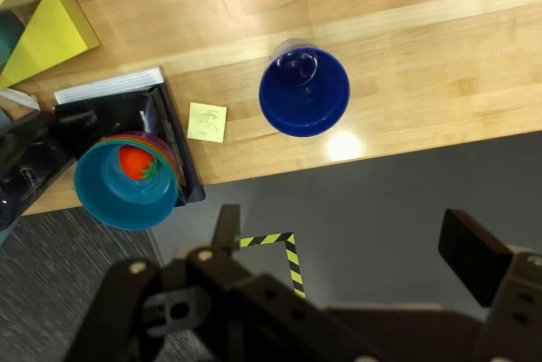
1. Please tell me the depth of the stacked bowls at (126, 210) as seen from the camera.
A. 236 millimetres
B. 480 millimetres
B
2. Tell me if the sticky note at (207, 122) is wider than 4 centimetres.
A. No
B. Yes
B
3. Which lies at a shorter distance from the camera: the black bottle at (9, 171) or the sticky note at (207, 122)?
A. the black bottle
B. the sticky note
A
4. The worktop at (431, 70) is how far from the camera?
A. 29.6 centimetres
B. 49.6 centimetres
B
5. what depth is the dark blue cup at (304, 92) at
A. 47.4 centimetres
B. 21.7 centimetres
A
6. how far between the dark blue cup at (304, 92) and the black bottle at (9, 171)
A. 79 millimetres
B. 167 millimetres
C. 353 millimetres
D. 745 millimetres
C
